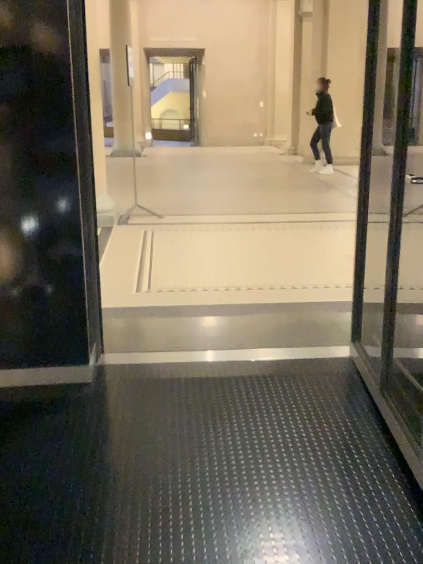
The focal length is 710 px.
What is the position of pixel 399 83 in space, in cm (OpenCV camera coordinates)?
(71, -75, 267)

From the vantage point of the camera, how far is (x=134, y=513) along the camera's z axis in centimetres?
241

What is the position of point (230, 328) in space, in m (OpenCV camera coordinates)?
(0.11, 0.27, 4.18)

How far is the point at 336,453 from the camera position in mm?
2754

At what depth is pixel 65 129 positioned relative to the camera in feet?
10.6

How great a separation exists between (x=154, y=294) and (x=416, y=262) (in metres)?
2.25

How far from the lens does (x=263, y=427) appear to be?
297 cm

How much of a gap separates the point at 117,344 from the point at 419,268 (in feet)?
5.84

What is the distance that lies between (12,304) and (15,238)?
0.31m

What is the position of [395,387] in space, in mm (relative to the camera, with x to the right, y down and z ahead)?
(757, 433, 2881)

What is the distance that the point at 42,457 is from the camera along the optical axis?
9.05 feet

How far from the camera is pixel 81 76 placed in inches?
131

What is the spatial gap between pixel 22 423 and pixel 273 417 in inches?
42.3

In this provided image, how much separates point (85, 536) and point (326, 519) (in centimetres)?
80

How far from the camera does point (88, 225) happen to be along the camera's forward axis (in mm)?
3502

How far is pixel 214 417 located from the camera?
3.06 metres

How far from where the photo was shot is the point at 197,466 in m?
2.67

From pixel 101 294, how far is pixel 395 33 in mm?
2678
